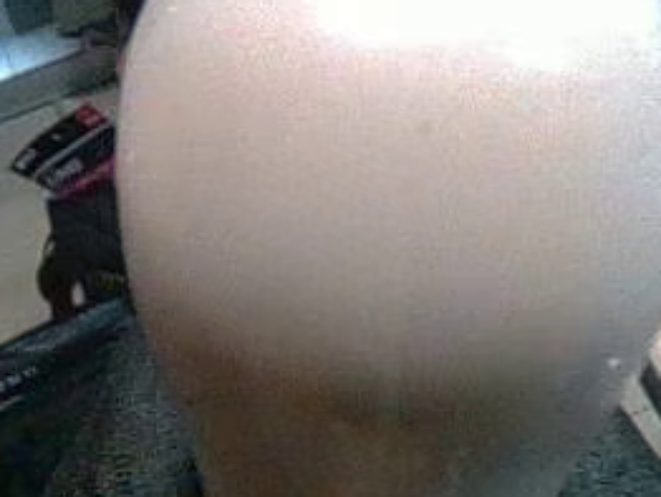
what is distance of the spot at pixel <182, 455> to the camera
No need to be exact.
3 in
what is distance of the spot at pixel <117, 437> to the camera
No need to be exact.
3 in
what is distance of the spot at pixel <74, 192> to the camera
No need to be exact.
40 in
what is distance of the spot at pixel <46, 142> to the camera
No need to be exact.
40 in
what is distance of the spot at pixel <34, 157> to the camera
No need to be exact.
40 in
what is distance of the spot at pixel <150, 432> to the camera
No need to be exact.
3 in
